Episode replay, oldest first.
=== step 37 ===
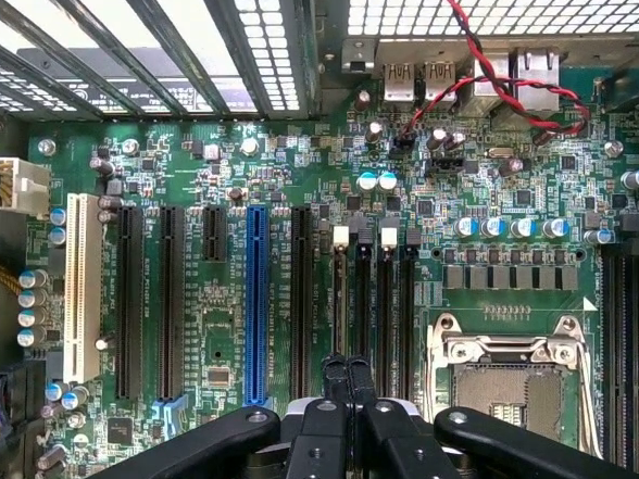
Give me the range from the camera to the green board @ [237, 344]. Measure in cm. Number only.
20.0
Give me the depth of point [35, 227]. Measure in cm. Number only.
20.5
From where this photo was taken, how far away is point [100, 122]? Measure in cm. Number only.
20.7
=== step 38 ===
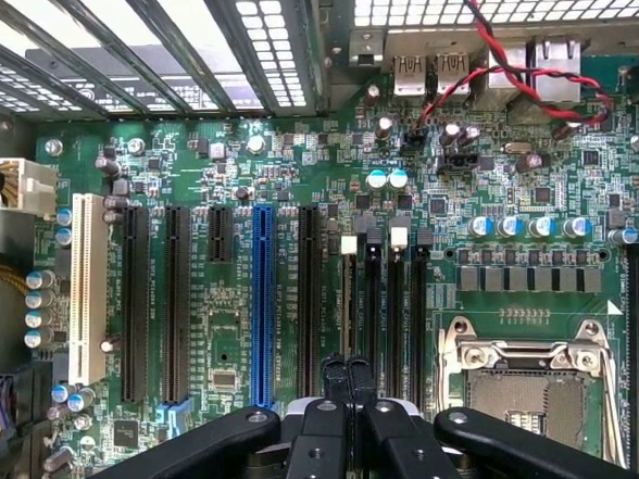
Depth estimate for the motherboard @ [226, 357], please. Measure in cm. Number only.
19.6
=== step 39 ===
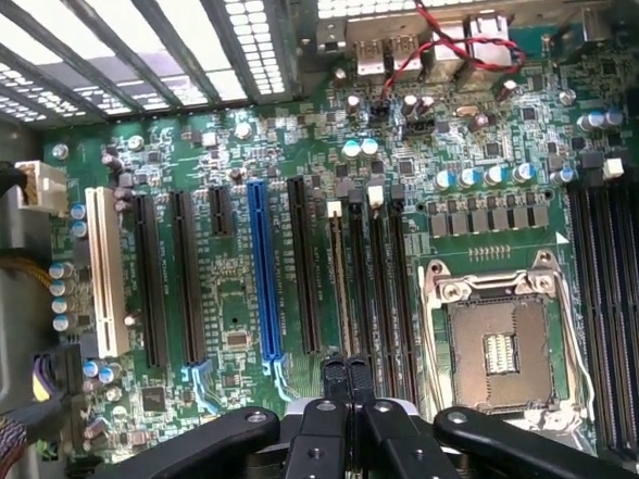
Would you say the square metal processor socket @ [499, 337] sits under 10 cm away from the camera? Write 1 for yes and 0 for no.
0
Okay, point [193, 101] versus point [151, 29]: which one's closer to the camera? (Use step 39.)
point [151, 29]
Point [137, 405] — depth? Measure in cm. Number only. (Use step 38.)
19.7
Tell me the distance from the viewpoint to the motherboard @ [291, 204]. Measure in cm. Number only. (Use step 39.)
21.5
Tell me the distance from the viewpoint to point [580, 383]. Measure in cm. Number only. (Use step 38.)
18.3
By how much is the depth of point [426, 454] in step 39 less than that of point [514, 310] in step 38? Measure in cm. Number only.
10.4
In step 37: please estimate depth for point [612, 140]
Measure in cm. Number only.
20.2
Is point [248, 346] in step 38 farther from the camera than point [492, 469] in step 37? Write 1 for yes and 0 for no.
1
